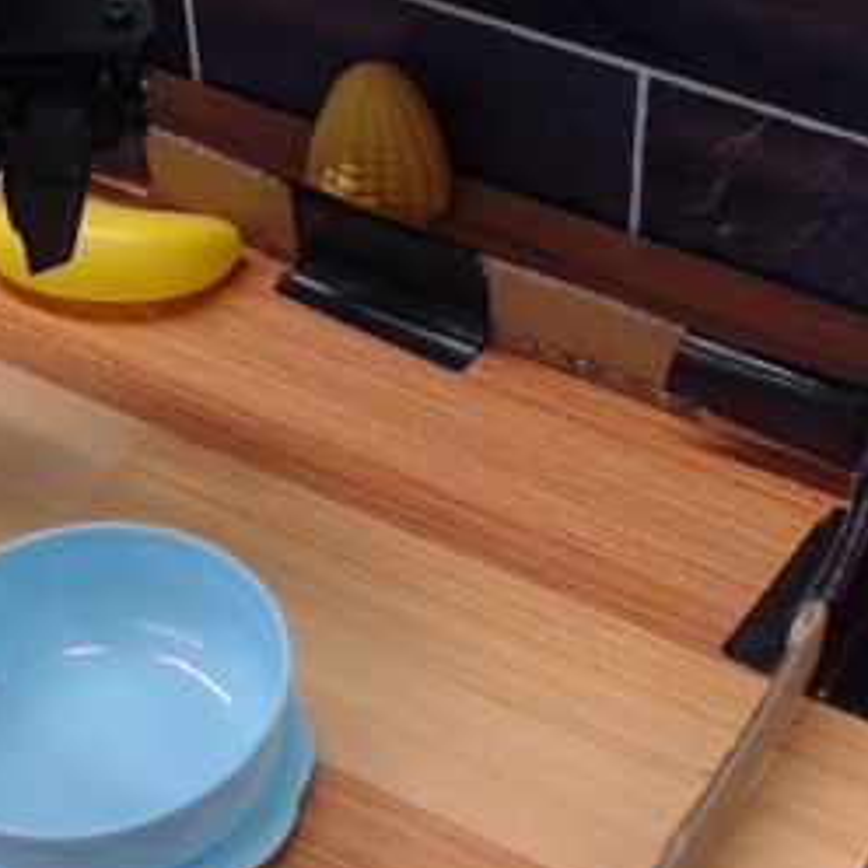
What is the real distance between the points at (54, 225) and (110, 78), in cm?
3.7
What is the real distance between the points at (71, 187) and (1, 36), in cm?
3.7
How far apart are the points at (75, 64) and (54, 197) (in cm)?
3.0
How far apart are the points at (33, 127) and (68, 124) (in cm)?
0.7
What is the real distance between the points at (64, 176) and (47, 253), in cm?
2.8
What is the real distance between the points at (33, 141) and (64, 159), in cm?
0.7
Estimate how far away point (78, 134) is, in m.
0.406
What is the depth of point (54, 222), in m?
0.430
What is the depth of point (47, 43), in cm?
39.3
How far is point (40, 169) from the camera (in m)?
0.415
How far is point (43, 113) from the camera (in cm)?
40.3
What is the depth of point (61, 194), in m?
0.421
